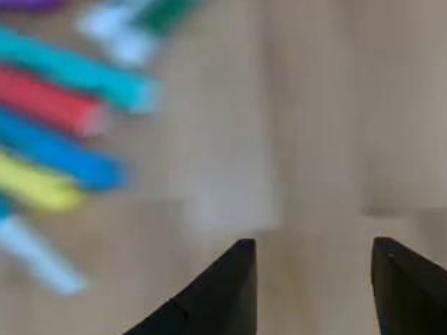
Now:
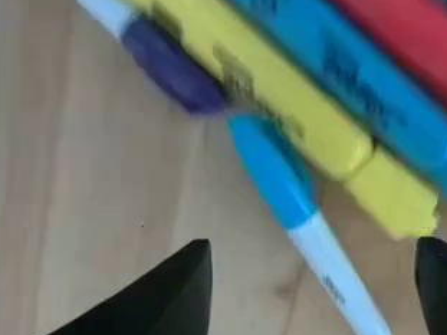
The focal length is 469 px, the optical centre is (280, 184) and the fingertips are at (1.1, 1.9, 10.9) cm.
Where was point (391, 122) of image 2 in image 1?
[26, 150]
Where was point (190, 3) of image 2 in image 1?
out of view
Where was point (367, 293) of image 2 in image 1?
[58, 254]
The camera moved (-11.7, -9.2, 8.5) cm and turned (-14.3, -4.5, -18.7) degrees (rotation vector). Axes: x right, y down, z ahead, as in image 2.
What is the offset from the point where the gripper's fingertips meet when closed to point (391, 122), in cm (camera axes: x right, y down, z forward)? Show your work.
In image 1: (26, 150)
Lens distortion: small
Corrected for the turn = (26, 150) rotated by (14.3, 4.5, 18.7) degrees = (99, -45)
Parallax in x = 99 − 391 = -292 px
Pixels from centre = 99 − 280 = -181 px
Depth = (focal length × move right − pixels from centre × move ahead) / parallax = (469 × (-11.7) − (-181) × 8.5) / (-292) = (-5487.3 − (-1538.5)) / (-292) = -3948.8 / (-292) = 13.5 cm
Right of the camera = (x − centre x) × depth / focal length = (391 − 280) × 13.5 / 469 = 3.2 cm
Down from the camera = (y − centre y) × depth / focal length = (122 − 184) × 13.5 / 469 = -1.8 cm
Offset = (right, down, depth) − fingertips = (3.2, -1.8, 13.5) − (1.1, 1.9, 10.9) = (2.1, -3.7, 2.6) cm
Between the fingers? no
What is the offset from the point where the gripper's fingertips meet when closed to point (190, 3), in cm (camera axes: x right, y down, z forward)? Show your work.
In image 1: out of view, so can't triangulate
Estimated depth ≈ 13.3 cm
Right of the camera = (x − centre x) × depth / focal length = (190 − 280) × 13.3 / 469 = -2.6 cm
Down from the camera = (y − centre y) × depth / focal length = (3 − 184) × 13.3 / 469 = -5.1 cm
Offset = (right, down, depth) − fingertips = (-2.6, -5.1, 13.3) − (1.1, 1.9, 10.9) = (-3.7, -7.0, 2.4) cm
Between the fingers? no
